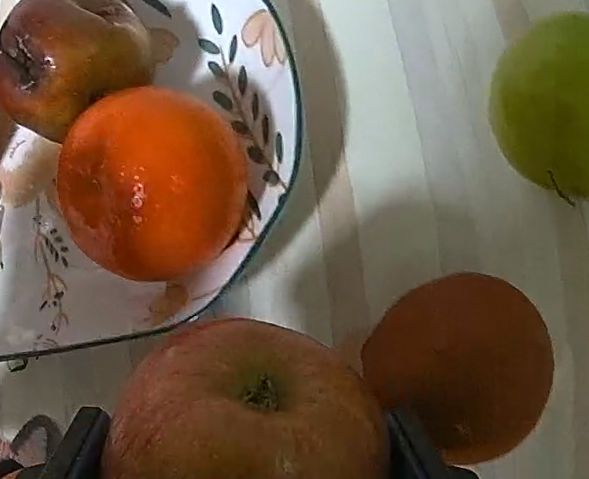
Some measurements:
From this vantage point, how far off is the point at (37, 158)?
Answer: 22.4 cm
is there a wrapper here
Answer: no
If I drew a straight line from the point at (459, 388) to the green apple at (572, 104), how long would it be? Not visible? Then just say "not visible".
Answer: 7.9 cm
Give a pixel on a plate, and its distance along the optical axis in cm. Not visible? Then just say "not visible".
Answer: (249, 60), 18.8 cm
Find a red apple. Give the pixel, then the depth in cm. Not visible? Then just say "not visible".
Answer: (244, 471), 7.8 cm
